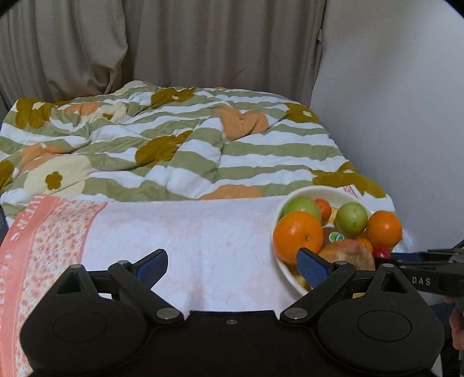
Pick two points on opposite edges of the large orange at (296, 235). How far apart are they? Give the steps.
Actual size ≈ 5.7 cm
Endpoints: (274, 248), (320, 223)
Apparent size = √((320 − 274)² + (248 − 223)²) = 52 px
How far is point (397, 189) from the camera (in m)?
0.67
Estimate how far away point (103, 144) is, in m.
0.68
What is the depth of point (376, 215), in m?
0.26
